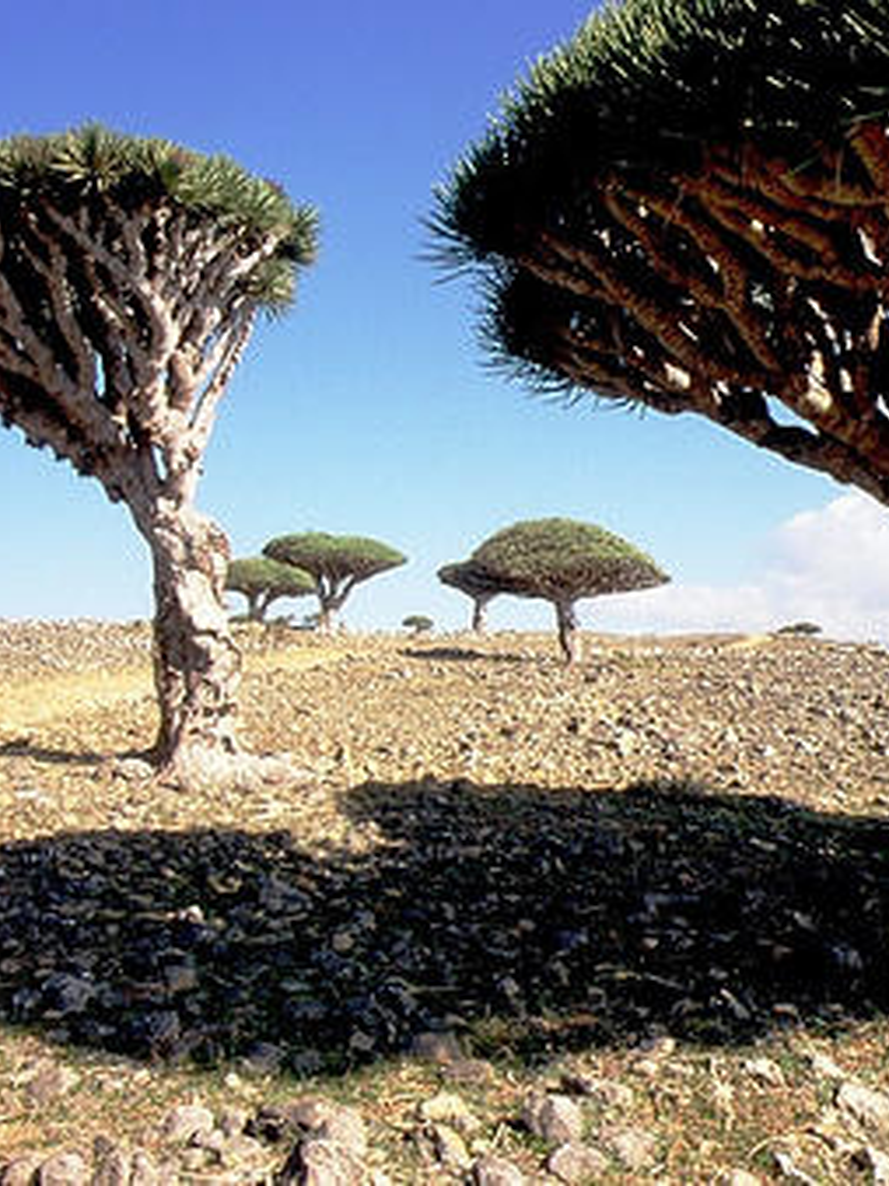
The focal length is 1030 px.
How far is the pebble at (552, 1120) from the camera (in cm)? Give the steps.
Endpoints: (521, 1119), (583, 1119)
True size ≈ 25.6 cm
Size in pixels = 583 − 521 = 62 px
Distance from the camera = focal length × true size ÷ size in pixels = 1030 × 25.6 ÷ 62 = 425.3 cm
